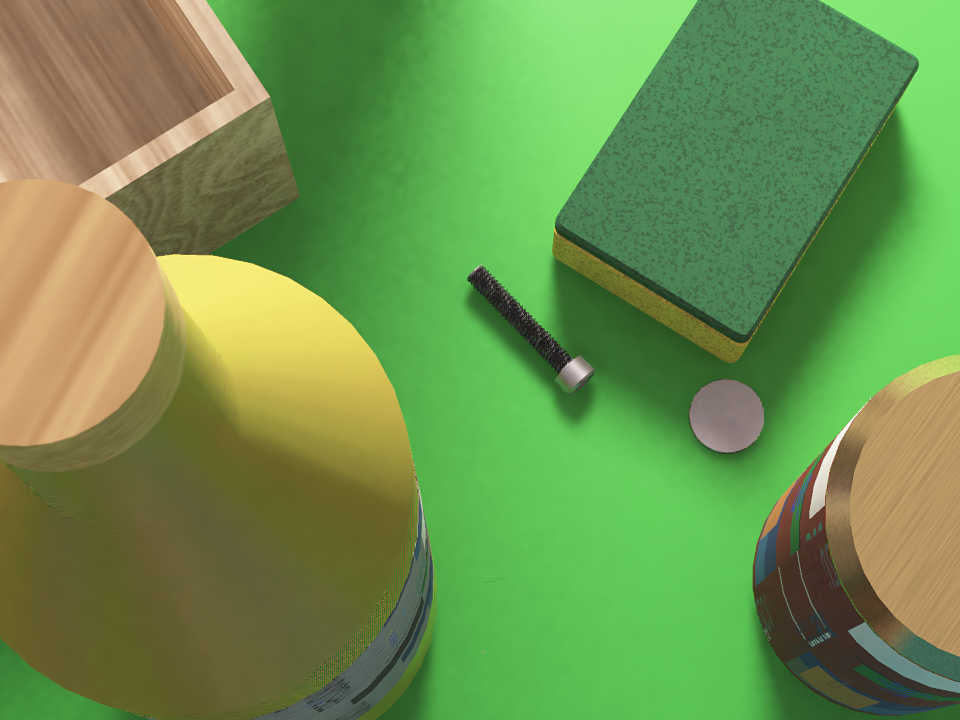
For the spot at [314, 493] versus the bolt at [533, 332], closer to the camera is the spot at [314, 493].
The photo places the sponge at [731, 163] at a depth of 51.3 cm.
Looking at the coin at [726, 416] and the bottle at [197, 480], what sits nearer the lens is the bottle.
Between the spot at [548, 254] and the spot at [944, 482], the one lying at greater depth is the spot at [548, 254].
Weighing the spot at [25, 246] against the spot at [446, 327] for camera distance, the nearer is the spot at [25, 246].
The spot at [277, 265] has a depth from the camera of 53.8 cm.
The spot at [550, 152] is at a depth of 54.5 cm.
